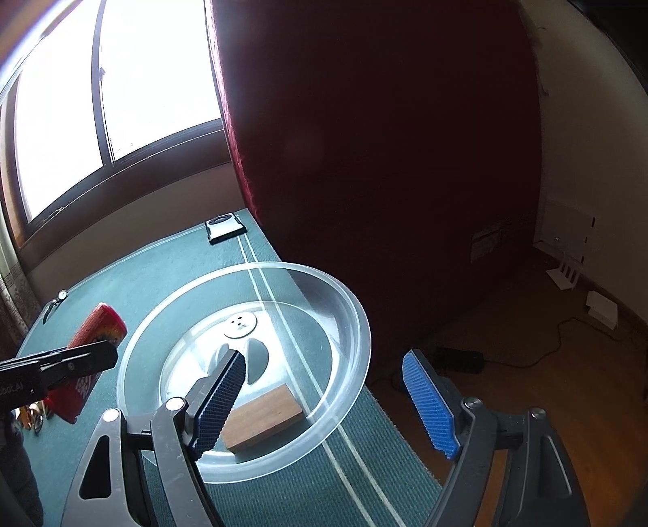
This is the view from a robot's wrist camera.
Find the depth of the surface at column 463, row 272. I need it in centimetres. roughly 95.9 centimetres
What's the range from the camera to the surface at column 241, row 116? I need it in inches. roughly 16.4 inches
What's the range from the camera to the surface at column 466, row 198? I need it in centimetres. roughly 79.3 centimetres
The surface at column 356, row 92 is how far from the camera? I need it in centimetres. roughly 47.6 centimetres
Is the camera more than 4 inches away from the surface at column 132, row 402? yes
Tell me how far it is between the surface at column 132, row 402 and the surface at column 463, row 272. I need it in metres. roughly 1.120 metres
